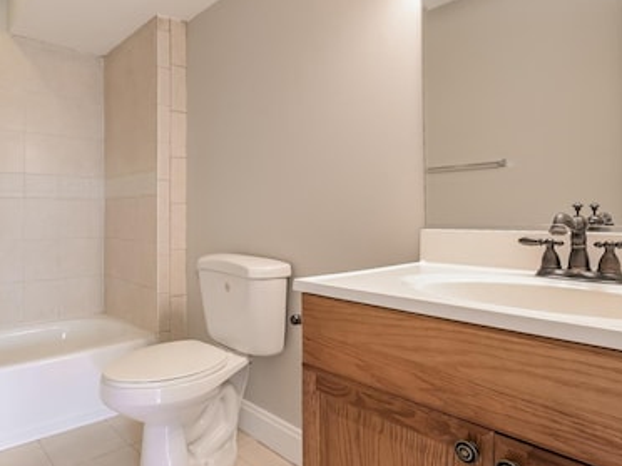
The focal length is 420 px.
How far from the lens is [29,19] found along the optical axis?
1.97 metres

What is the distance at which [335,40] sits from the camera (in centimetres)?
154

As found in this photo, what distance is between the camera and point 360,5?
1.48 meters

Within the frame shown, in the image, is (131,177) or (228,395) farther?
(131,177)

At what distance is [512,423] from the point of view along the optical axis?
2.24 ft

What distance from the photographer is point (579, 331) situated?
62cm

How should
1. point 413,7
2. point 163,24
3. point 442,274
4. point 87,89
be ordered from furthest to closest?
point 87,89
point 163,24
point 413,7
point 442,274

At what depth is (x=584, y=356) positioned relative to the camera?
2.05 feet

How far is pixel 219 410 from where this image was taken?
162 cm

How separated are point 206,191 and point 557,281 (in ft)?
4.88

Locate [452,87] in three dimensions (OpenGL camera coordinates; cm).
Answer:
(38, 41, -131)

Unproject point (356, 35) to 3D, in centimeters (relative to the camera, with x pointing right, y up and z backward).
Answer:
(14, 67, -148)

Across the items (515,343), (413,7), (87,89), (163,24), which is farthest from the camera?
(87,89)

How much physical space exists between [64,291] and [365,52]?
6.99ft

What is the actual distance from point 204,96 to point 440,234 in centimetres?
135

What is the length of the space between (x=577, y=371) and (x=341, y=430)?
44 cm

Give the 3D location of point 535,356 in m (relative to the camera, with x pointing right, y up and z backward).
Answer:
(0.30, -0.17, -0.66)

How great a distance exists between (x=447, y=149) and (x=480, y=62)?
243 mm

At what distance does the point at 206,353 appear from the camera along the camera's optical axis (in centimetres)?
154

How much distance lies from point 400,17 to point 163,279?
156 centimetres

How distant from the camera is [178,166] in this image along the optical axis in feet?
7.02

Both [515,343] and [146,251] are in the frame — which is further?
[146,251]

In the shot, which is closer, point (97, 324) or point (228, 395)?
point (228, 395)
